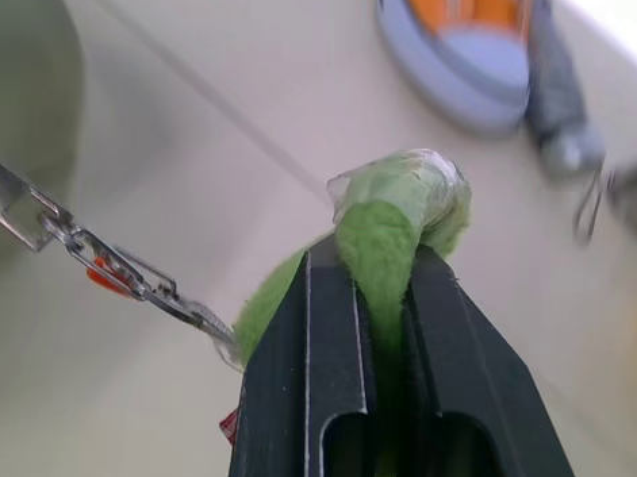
What is the depth value of point x=156, y=83?
A) 48 centimeters
B) 27 centimeters
C) 15 centimeters
D) 85 centimeters
B

Camera distance of point x=378, y=470?
A) 7 centimeters
B) 3 centimeters
C) 13 centimeters
A

If you measured straight from the green plush keychain at x=400, y=214 to point x=575, y=111 with a ruler, what would you get?
A) 12 centimeters
B) 20 centimeters
C) 58 centimeters
D) 34 centimeters
D

